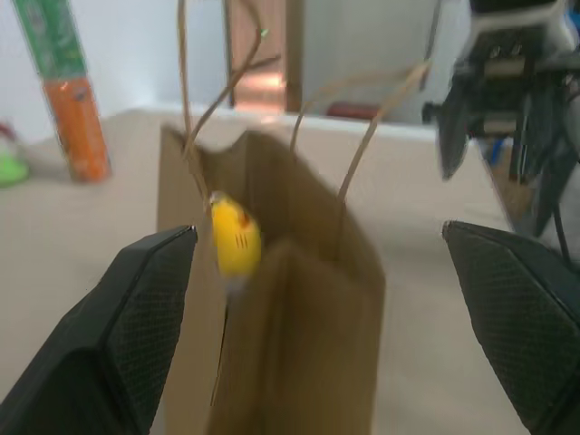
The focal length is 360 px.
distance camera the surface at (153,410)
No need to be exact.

roughly 3 in

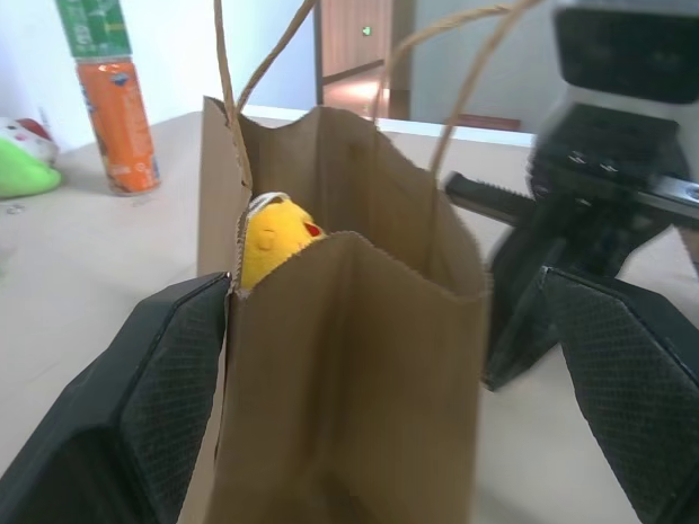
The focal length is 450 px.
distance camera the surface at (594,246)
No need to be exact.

roughly 6 in

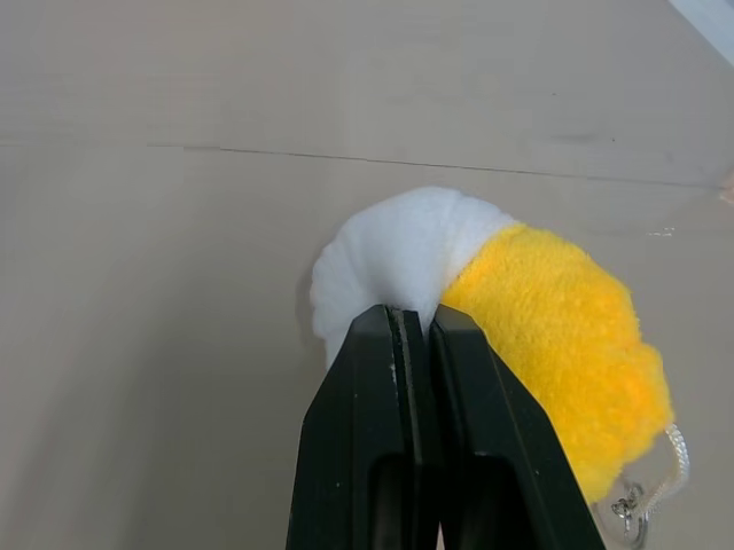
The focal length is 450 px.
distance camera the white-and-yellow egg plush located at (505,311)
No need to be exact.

roughly 4 in

